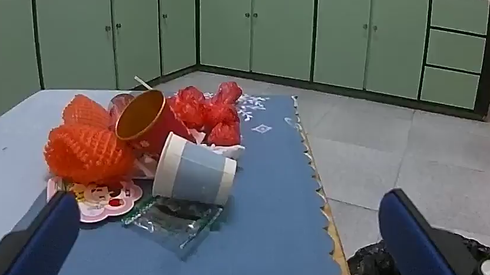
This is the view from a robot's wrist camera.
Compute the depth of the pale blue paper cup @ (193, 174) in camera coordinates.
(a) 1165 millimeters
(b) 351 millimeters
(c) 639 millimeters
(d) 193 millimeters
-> b
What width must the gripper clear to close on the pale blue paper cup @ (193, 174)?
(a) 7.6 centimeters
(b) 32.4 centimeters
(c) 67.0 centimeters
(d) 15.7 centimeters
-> a
